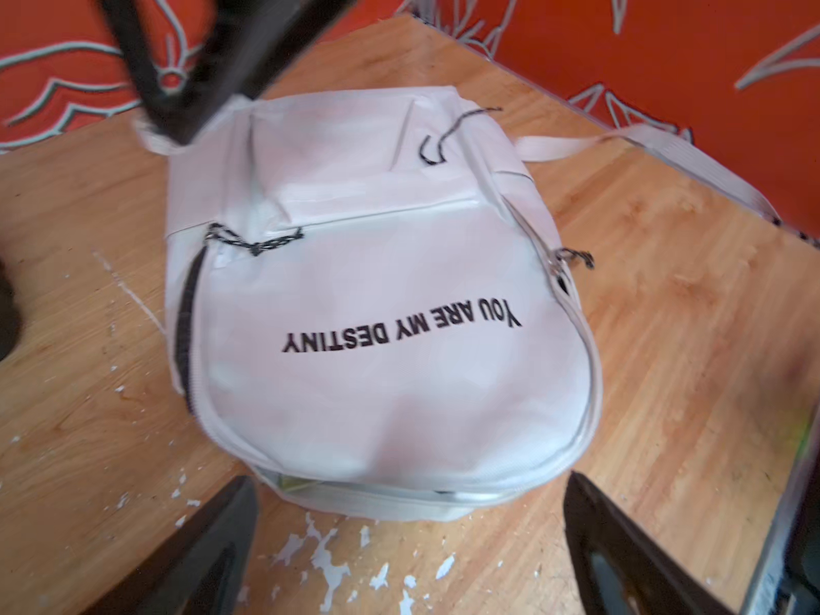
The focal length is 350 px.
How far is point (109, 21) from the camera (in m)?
0.096
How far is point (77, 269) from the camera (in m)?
0.310
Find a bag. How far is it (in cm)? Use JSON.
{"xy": [383, 349], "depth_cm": 22.1}
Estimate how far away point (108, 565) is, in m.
0.207
